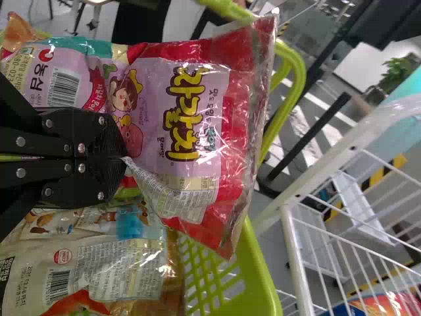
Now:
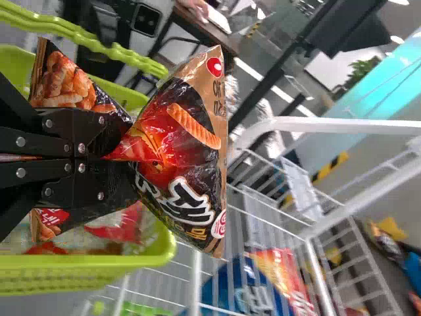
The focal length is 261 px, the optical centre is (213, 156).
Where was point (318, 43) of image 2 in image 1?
[364, 35]
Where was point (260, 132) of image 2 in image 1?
[396, 120]
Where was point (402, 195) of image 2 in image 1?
out of view
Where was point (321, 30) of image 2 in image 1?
[368, 20]
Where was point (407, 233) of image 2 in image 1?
out of view
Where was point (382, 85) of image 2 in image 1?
out of view
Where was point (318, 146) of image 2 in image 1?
[366, 150]
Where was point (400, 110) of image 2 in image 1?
out of view
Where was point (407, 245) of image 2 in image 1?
out of view
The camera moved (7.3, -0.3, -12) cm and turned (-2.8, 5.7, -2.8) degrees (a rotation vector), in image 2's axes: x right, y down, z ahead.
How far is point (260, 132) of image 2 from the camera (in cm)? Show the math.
Match in image 1: (396, 120)
Lens distortion: small
Corrected for the turn = (396, 120) rotated by (2.8, -5.7, 2.8) degrees = (362, 117)
Parallax in x = 362 − 260 = 102 px
Pixels from centre = 362 − 213 = 149 px
Depth = (focal length × move right − pixels from centre × move ahead) / parallax = (261 × 7.3 − 149 × (-12)) / 102 = (1905.3 − (-1788)) / 102 = 3693.3 / 102 = 36.2 cm
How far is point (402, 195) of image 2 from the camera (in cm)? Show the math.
Match in image 1: out of view, so can't triangulate
Estimated depth ≈ 140.1 cm
